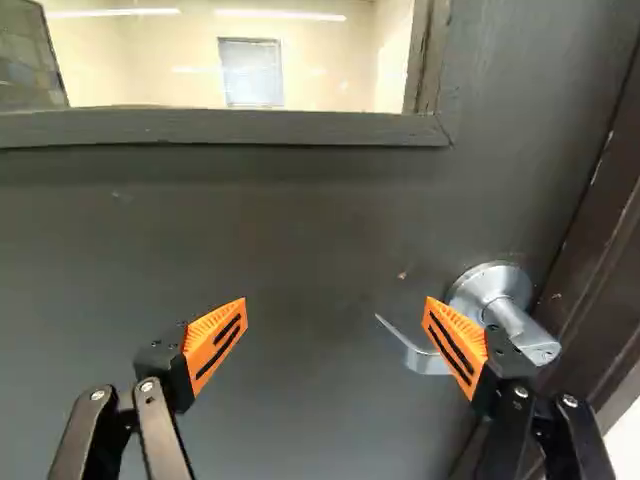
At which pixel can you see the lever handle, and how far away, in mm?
[493,290], 234 mm

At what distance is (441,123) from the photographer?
17.7 centimetres

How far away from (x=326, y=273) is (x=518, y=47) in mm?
221

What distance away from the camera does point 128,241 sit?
196mm

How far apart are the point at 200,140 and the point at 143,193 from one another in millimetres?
64

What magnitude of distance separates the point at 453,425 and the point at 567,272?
269 mm

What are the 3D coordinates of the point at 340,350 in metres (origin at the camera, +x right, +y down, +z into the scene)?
(0.013, 0.110, 0.265)

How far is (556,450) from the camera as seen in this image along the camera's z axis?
9.6 cm

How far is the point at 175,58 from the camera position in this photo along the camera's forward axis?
16.2 cm

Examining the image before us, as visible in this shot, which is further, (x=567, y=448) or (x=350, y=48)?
(x=350, y=48)

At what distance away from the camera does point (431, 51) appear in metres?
0.163

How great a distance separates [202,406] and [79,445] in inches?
9.32

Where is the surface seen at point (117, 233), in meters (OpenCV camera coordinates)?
(-0.170, -0.014, 0.192)

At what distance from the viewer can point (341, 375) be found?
281 millimetres

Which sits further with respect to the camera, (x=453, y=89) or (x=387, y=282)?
(x=387, y=282)

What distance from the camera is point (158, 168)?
176mm

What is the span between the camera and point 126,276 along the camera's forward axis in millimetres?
208

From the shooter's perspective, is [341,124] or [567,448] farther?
[341,124]
